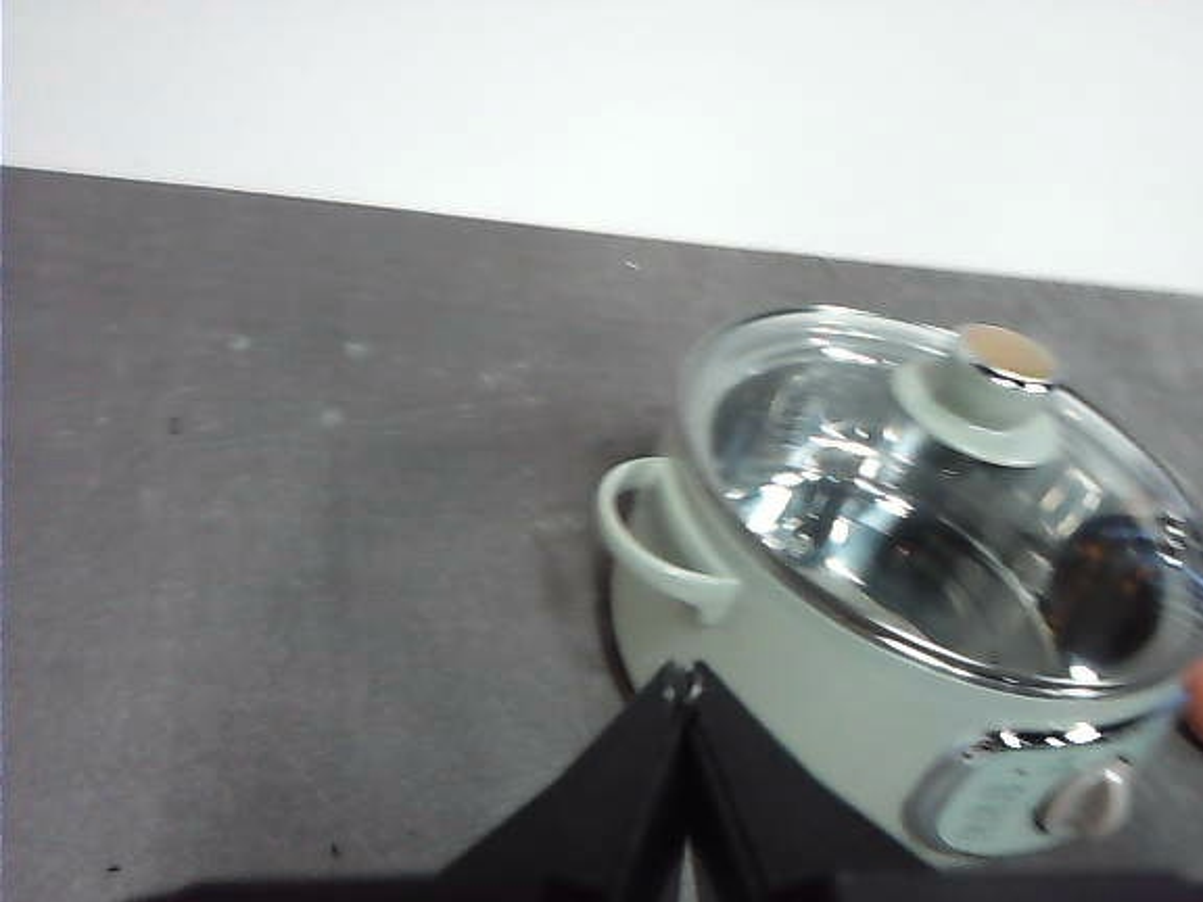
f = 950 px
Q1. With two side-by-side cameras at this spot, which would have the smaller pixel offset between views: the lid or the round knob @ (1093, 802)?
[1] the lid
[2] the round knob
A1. 1

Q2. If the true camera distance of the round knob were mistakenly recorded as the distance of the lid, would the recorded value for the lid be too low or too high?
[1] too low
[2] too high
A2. 1

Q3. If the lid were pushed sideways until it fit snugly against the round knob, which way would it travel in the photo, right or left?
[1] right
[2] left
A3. 1

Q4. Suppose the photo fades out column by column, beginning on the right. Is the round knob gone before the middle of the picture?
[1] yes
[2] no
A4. 1

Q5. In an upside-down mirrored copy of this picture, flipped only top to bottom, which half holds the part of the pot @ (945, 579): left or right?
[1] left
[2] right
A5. 2

